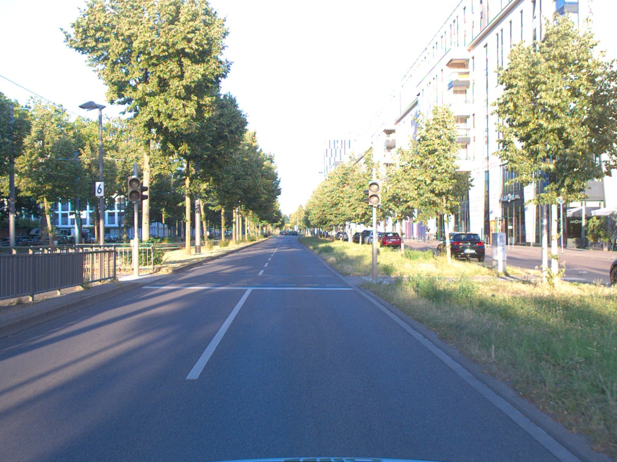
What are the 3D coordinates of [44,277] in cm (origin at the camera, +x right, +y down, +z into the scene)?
(-518, 88, 1215)

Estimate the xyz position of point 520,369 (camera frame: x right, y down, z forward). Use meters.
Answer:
(2.21, 1.37, 6.54)

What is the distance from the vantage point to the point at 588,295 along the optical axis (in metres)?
12.3

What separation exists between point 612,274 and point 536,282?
7.19 ft

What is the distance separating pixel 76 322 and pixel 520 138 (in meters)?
10.7

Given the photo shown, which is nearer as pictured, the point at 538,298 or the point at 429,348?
the point at 429,348

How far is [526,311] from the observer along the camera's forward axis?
10651mm

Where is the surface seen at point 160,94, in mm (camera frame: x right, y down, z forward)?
(-6085, -5361, 25415)

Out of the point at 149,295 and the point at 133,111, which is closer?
the point at 149,295

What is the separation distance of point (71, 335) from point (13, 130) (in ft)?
98.7

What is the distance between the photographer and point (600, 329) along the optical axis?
8510 mm

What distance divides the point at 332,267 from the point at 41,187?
2568cm

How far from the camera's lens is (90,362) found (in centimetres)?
728

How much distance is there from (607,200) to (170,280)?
35379mm

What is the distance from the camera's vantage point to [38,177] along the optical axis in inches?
1656

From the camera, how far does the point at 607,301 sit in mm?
11540

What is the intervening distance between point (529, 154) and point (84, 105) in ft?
37.5

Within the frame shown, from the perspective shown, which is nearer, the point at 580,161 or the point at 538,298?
the point at 538,298

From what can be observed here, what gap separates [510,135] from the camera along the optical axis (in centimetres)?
1462

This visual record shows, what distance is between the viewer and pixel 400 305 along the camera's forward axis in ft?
40.7

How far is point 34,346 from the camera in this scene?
8238 mm

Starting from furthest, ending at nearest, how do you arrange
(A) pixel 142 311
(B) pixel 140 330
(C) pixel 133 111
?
(C) pixel 133 111 > (A) pixel 142 311 > (B) pixel 140 330

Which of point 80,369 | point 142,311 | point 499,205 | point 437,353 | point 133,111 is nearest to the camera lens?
point 80,369
